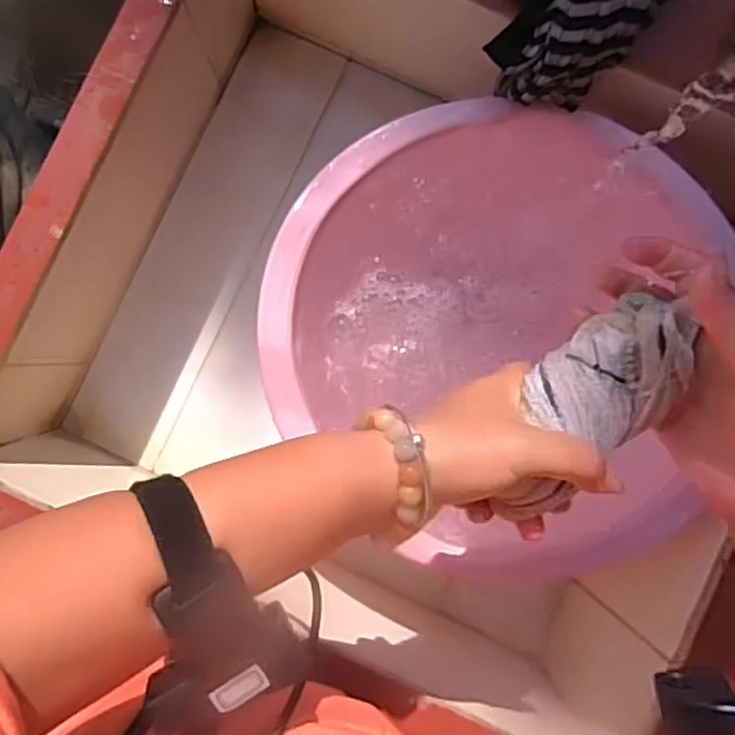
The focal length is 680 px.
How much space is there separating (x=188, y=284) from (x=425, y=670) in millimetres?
386

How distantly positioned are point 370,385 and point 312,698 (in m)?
0.204

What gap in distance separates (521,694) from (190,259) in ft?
1.532

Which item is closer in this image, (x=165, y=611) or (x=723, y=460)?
(x=165, y=611)

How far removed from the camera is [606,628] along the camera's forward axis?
0.598 meters

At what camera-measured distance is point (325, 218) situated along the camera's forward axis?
1.625ft

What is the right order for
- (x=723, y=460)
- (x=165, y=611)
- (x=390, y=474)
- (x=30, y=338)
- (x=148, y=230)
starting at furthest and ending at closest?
(x=148, y=230) > (x=30, y=338) > (x=723, y=460) > (x=390, y=474) > (x=165, y=611)

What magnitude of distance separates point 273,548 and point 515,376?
16.6 cm

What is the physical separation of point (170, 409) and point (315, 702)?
0.319m

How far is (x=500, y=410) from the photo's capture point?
342mm

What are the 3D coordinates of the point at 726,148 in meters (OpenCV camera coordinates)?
(0.292, -0.181, 0.575)

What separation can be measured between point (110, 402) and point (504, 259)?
379 millimetres

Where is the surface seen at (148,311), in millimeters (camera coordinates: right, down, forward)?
(-210, -54, 631)

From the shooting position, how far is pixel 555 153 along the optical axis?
0.505 meters

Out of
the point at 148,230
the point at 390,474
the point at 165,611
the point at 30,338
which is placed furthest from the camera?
the point at 148,230

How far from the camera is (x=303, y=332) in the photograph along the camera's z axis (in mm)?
501

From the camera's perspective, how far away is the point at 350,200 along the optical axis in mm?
500

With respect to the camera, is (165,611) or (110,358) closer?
(165,611)

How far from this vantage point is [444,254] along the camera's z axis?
50.9 centimetres

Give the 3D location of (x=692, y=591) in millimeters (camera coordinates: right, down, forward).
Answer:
(226, 155, 524)

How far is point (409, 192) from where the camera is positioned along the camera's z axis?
1.653 ft

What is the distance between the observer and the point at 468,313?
516 millimetres

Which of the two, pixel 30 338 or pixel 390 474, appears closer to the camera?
pixel 390 474
